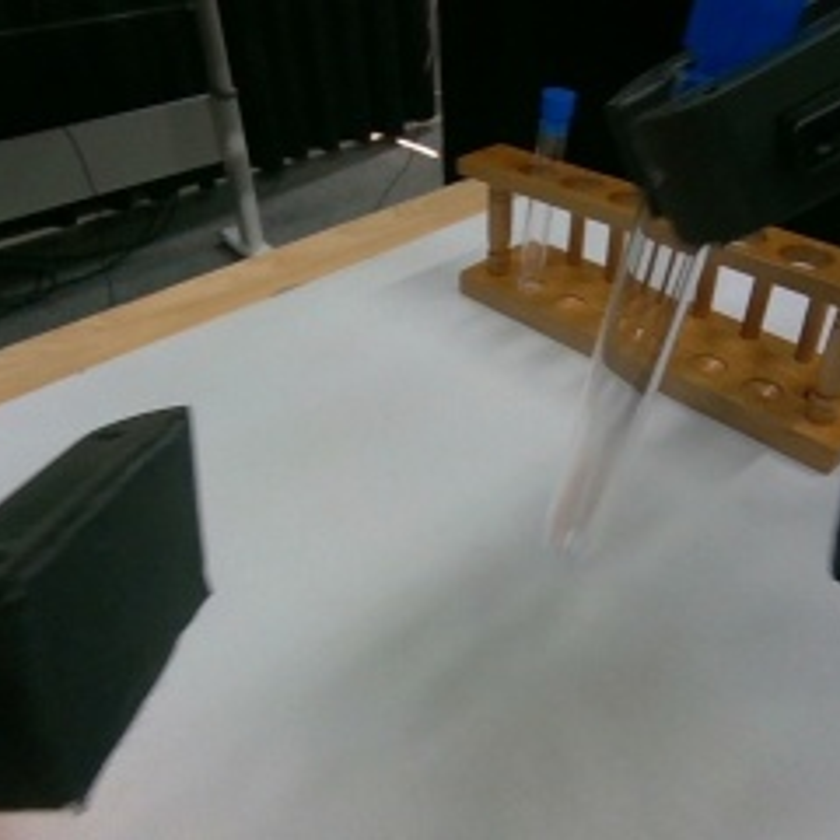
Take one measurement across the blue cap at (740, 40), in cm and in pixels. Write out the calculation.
Actual span ≈ 1.5 cm
Edge pixels: (684, 40), (789, 40)
Span in pixels = 789 − 684 = 105 px
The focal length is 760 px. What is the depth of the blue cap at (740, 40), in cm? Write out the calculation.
Depth = focal length × actual span / span in pixels = 760 × 1.5 / 105 = 10.9 cm
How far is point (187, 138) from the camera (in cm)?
171.2
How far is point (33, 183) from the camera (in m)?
1.551
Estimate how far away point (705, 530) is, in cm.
31.4
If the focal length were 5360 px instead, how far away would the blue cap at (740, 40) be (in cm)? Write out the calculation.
Depth = focal length × actual span / span in pixels = 5360 × 1.5 / 105 = 76.6 cm
